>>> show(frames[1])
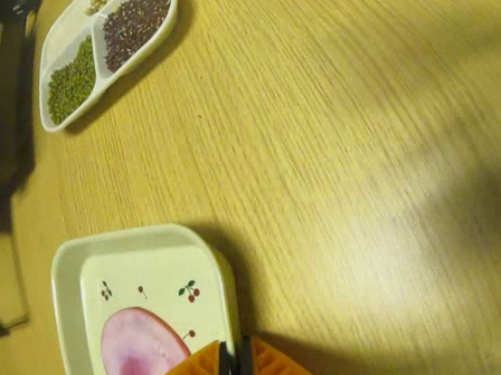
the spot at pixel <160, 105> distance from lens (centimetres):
19.6
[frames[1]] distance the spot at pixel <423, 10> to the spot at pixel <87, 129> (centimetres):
22.6
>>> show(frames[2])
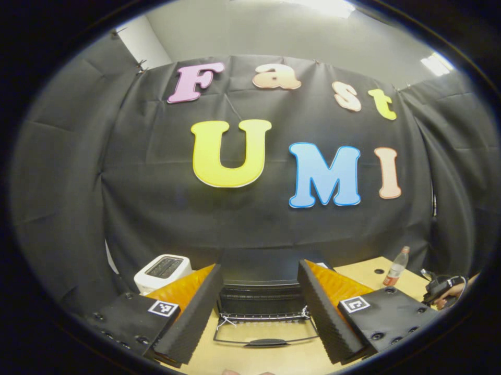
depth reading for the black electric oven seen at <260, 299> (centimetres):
41.7
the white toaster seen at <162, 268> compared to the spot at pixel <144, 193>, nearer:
white toaster seen at <162, 268>
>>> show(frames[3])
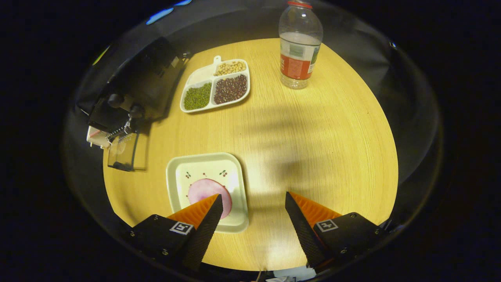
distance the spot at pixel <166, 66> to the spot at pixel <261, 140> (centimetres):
32.6
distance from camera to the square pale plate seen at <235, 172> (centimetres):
18.6
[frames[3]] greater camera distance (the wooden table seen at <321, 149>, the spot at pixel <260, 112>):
spot at pixel <260, 112>
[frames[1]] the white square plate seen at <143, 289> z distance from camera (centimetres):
17.9
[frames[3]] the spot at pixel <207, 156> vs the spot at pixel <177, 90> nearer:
spot at pixel <207, 156>
